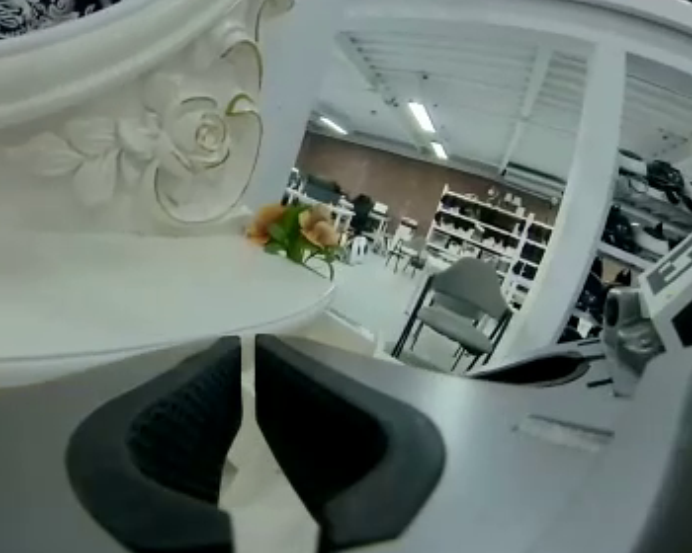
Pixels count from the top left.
(1) If I'm looking through this camera, how far away is the surface at 161,93?
Solution: ~15.6 cm
(2) Estimate the distance from the camera to the surface at 68,34.
Solution: ~7.6 cm
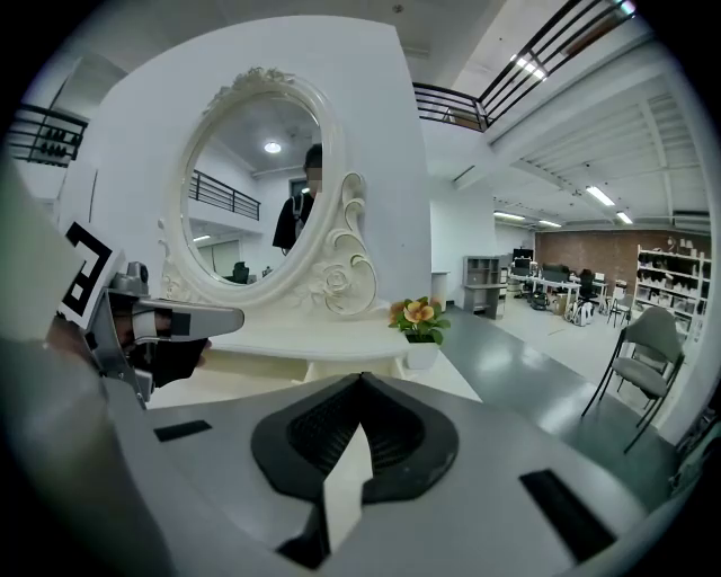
(3) If I'm looking through this camera, how far away is the surface at 287,304?
Solution: ~36.7 cm
(4) Estimate the distance from the camera to the surface at 450,367.
Solution: ~32.0 cm
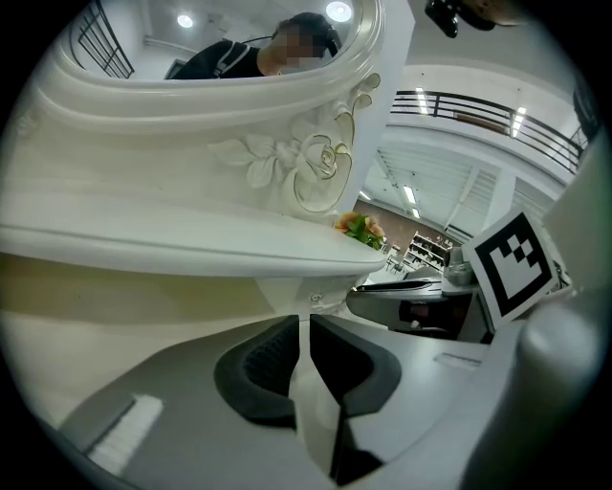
(5) If I'm looking through this camera, how far away is the surface at 428,302?
Solution: ~9.6 cm
(6) Estimate the distance from the camera to the surface at 317,127.
Solution: ~16.9 cm
